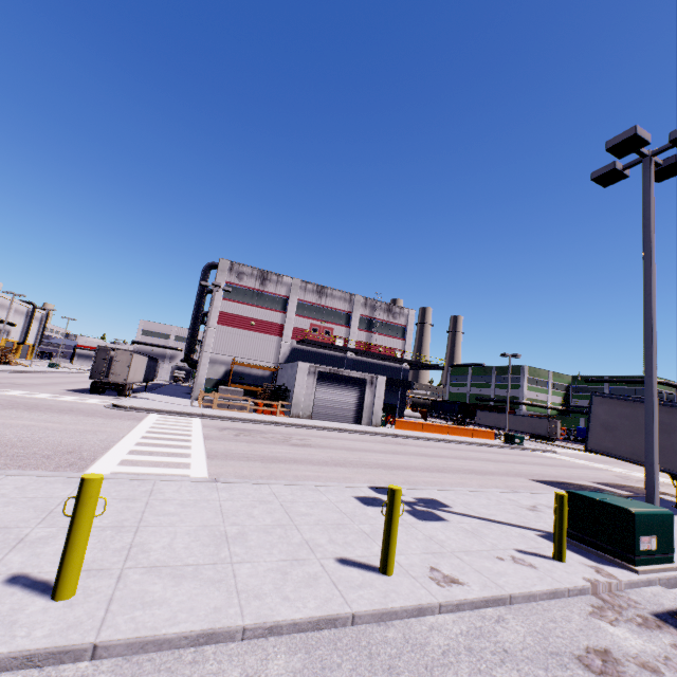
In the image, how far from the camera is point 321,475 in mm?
11336

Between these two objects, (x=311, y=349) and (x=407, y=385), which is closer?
(x=311, y=349)

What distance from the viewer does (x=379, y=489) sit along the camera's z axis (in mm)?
9578

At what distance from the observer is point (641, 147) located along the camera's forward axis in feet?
28.2

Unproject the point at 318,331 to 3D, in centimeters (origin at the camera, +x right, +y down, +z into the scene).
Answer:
(-229, -80, 3956)

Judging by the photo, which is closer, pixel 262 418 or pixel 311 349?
pixel 262 418

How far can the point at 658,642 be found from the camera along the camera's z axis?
4.43m

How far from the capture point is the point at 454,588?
4762 millimetres

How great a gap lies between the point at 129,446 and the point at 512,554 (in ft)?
38.0

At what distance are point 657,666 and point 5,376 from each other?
47.2m

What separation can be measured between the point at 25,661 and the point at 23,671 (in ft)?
0.20

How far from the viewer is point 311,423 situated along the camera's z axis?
2642 cm

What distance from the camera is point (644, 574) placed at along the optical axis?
6.20m

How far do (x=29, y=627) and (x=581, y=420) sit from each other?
8713 cm

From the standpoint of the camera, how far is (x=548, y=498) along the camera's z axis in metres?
11.5

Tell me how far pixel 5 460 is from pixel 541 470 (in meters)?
24.2

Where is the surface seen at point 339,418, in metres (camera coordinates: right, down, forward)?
(0.05, 7.39, 31.31)

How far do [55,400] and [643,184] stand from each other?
95.2 ft

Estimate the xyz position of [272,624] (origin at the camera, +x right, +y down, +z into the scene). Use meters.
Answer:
(-0.70, 3.02, 3.57)

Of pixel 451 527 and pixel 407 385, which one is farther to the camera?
pixel 407 385

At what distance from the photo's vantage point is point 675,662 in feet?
13.3

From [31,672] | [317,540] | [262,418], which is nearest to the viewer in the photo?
[31,672]

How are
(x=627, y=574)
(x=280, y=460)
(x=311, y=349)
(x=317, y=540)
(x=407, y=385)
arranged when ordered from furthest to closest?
(x=407, y=385)
(x=311, y=349)
(x=280, y=460)
(x=627, y=574)
(x=317, y=540)
